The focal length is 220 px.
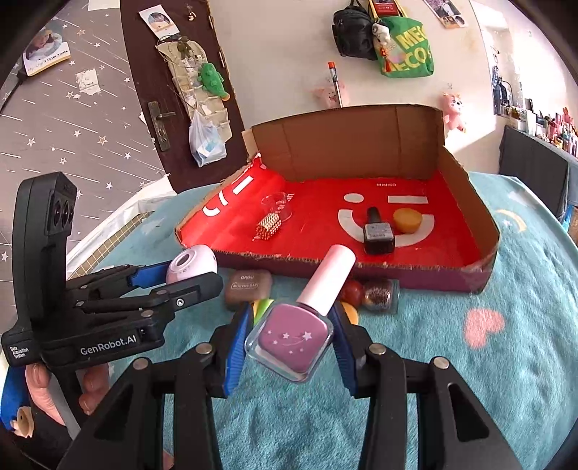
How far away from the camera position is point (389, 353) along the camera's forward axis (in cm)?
7.3

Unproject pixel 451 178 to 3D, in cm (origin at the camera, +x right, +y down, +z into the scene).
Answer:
(22.6, -10.2, 23.6)

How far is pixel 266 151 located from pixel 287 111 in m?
1.095

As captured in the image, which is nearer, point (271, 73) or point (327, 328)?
point (327, 328)

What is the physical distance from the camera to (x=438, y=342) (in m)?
0.139

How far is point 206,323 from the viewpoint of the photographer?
0.705 feet

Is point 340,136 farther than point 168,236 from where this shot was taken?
No

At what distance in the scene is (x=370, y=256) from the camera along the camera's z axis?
9.08 inches

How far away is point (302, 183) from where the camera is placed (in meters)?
0.428

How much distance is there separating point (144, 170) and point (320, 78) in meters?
1.110

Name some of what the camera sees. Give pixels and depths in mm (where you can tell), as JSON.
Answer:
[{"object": "glittery brown bottle", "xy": [379, 295], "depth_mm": 170}, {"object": "desk", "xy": [506, 380]}, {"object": "purple nail polish bottle", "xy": [291, 336], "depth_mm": 93}, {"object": "pale pink cap", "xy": [331, 277], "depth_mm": 115}, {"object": "brown tin", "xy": [248, 287], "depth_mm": 219}]

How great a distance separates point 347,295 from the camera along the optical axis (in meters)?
0.184

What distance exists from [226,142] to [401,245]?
1.335 meters

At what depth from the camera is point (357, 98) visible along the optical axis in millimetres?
1054

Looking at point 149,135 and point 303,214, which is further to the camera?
point 149,135

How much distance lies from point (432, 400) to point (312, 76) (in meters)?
1.497

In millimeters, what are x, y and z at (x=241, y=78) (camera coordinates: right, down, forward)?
(-333, -1181, 1155)

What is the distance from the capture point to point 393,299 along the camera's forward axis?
16.4 centimetres
